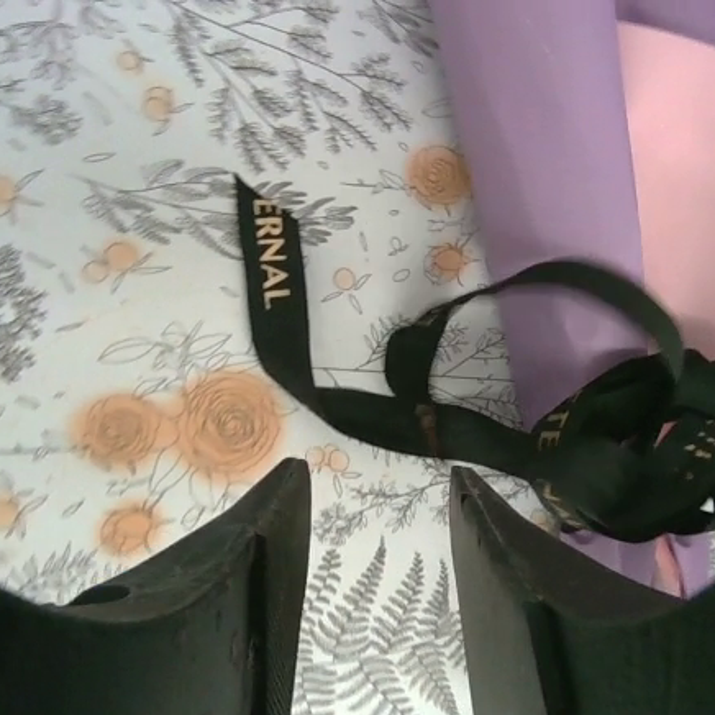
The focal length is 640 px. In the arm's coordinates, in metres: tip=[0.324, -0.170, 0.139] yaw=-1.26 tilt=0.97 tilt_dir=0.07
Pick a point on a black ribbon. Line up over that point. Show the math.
Black ribbon: at (602, 471)
Going straight down, the gripper lands at: (281, 456)
Offset right in the picture ≈ 0.100 m
Offset up in the picture ≈ -0.003 m
Picture right, in the arm's axes = (cos(yaw), sin(yaw)) = (cos(-1.26), sin(-1.26)) = (0.306, -0.952)
Picture up, in the arm's axes = (-sin(yaw), cos(yaw)) = (0.952, 0.306)
Move = offset right × picture right + offset up × picture up = 0.100 × (0.306, -0.952) + (-0.003) × (0.952, 0.306) = (0.028, -0.096) m
Goal = tip + move = (0.324, -0.170) + (0.028, -0.096) = (0.352, -0.266) m
Distance to move = √(0.028² + (-0.096)²) = 0.100 m
Lined up to begin with (within 0.02 m)? 0.100 ≥ 0.02, so no
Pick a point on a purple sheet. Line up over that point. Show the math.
Purple sheet: at (530, 69)
Going straight down, the gripper lands at: (281, 456)
Offset right in the picture ≈ 0.076 m
Offset up in the picture ≈ 0.143 m
Picture right, in the arm's axes = (cos(yaw), sin(yaw)) = (cos(-1.26), sin(-1.26)) = (0.306, -0.952)
Picture up, in the arm's axes = (-sin(yaw), cos(yaw)) = (0.952, 0.306)
Move = offset right × picture right + offset up × picture up = 0.076 × (0.306, -0.952) + 0.143 × (0.952, 0.306) = (0.159, -0.029) m
Goal = tip + move = (0.324, -0.170) + (0.159, -0.029) = (0.483, -0.199) m
Distance to move = √(0.159² + (-0.029)²) = 0.162 m
Lined up to begin with (within 0.02 m)? 0.162 ≥ 0.02, so no
